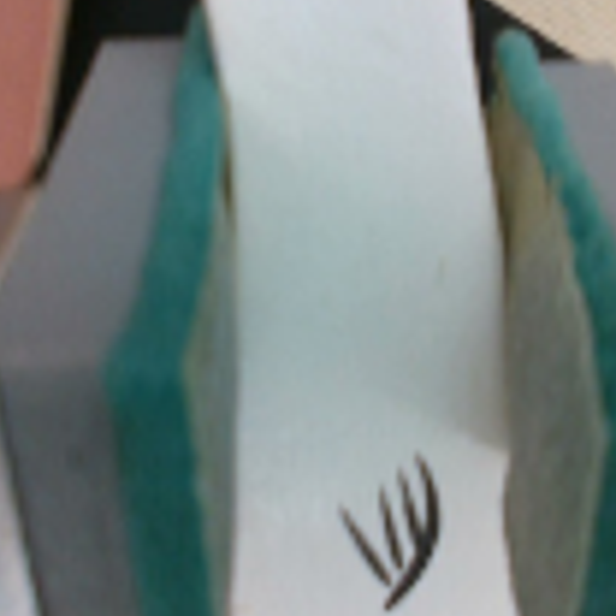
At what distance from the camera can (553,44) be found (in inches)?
9.27

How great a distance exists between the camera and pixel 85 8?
22.8cm

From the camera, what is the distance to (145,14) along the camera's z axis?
22.9 centimetres

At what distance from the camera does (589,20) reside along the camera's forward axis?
0.766 ft

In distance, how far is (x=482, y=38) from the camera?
235mm
